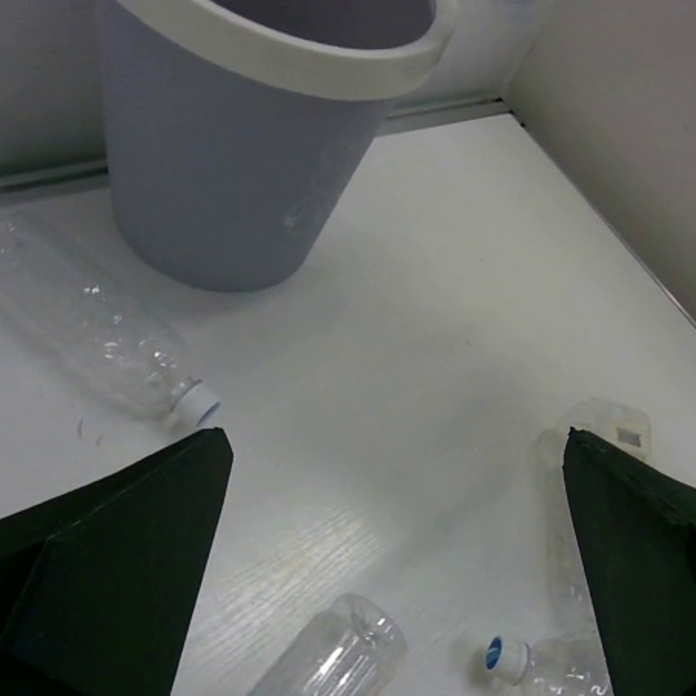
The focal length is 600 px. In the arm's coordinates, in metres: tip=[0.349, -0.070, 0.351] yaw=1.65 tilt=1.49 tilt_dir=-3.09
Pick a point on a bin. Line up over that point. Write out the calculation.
Bin: at (229, 169)
Going straight down, the gripper lands at: (228, 668)
Offset right in the image ≈ -0.070 m
Offset up in the image ≈ 0.291 m
Image right, in the arm's axes = (cos(yaw), sin(yaw)) = (cos(1.65), sin(1.65)) = (-0.079, 0.997)
Image up, in the arm's axes = (-sin(yaw), cos(yaw)) = (-0.997, -0.079)
Move = offset right × image right + offset up × image up = -0.070 × (-0.079, 0.997) + 0.291 × (-0.997, -0.079) = (-0.285, -0.093) m
New position = tip + move = (0.349, -0.070) + (-0.285, -0.093) = (0.064, -0.163) m
Distance to move = √((-0.285)² + (-0.093)²) = 0.300 m
Lined up already (within 0.02 m)? 0.300 ≥ 0.02, so no
